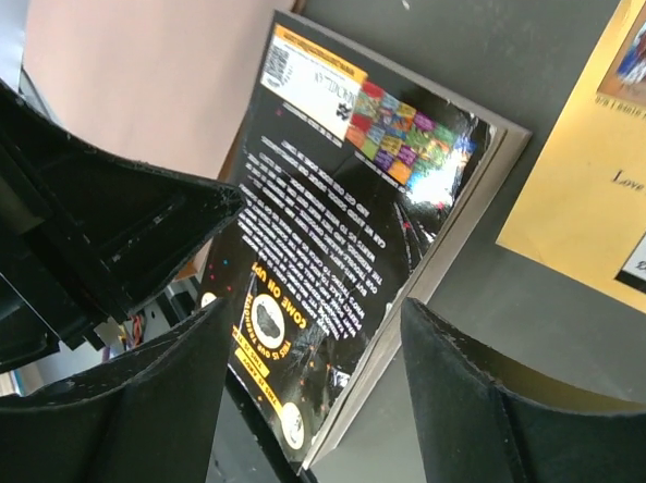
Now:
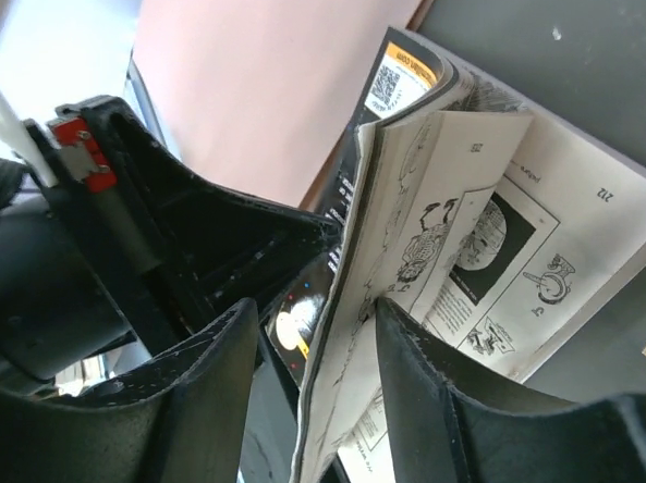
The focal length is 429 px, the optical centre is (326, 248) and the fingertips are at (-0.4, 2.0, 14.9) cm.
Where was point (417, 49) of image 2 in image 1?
[302, 28]
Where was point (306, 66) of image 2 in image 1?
[205, 57]
